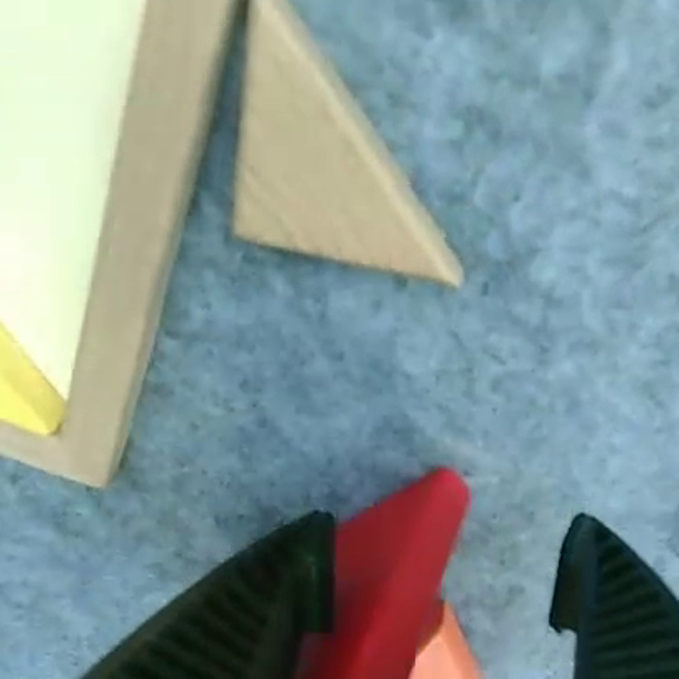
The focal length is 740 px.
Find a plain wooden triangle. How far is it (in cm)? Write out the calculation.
Location: (322, 190)
Endpoints: (235, 221), (372, 131)
Size in pixels = sqrt((372 - 235)**2 + (221 - 131)**2) = 164 px
Actual size ~ 2.3 cm
Depth = focal length * actual size / size in pixels = 740 * 2.3 / 164 = 10.4 cm
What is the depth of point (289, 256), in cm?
11.8
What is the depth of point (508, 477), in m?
0.141
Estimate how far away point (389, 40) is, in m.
0.098
